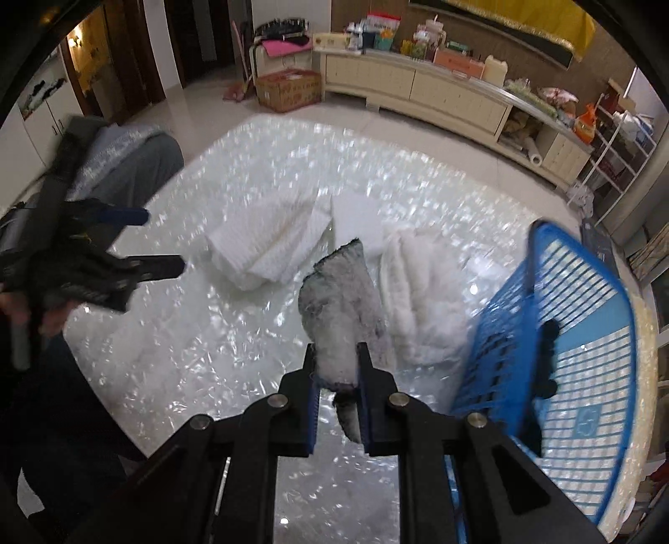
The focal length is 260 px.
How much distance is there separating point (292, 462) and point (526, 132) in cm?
190.1

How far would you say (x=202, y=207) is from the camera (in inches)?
11.59

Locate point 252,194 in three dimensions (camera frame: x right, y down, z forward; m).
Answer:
(-0.109, -0.117, 0.306)

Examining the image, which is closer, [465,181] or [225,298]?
[225,298]

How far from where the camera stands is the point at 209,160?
0.35 metres

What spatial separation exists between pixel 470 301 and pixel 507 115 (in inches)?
54.92

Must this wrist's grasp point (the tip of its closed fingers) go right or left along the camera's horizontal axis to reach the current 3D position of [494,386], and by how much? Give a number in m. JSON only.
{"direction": "right", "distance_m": 0.096}

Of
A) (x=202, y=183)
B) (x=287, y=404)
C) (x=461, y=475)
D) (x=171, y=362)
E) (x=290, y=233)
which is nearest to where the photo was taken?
(x=461, y=475)

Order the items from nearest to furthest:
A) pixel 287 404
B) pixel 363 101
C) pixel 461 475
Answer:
pixel 461 475
pixel 287 404
pixel 363 101

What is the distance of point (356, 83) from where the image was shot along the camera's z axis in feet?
3.82

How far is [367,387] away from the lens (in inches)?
3.35

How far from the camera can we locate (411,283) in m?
0.22

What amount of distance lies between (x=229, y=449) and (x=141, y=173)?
2.323 feet

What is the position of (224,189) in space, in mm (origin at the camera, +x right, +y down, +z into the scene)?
(-153, -131, 311)

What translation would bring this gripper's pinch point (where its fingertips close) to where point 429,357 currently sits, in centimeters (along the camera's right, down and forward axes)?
(7.7, 2.4, 6.9)

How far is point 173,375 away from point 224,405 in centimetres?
6.1

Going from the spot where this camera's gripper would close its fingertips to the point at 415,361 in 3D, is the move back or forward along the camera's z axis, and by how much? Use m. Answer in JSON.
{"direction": "forward", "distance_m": 0.069}

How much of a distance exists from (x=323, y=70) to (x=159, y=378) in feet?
5.53

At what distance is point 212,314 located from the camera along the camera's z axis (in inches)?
8.97

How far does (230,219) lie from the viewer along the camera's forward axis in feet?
0.92

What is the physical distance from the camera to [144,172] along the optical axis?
1.566ft

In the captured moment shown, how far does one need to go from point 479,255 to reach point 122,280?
1.127 feet

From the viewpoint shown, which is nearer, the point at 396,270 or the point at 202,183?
the point at 396,270

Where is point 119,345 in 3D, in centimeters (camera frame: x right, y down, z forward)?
(-24.1, 6.7, 20.3)

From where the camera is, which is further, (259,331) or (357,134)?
(357,134)

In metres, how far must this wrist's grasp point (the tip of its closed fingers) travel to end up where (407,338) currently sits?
0.09

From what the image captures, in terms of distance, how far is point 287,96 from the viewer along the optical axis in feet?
3.86
